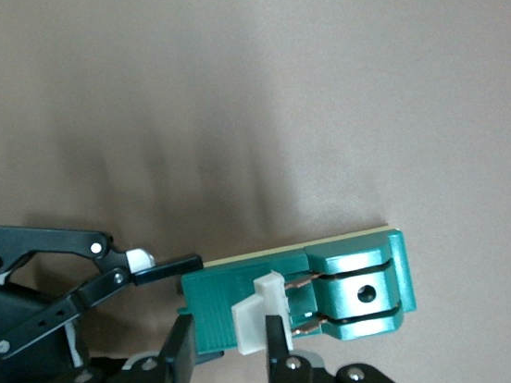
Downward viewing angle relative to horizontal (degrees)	88
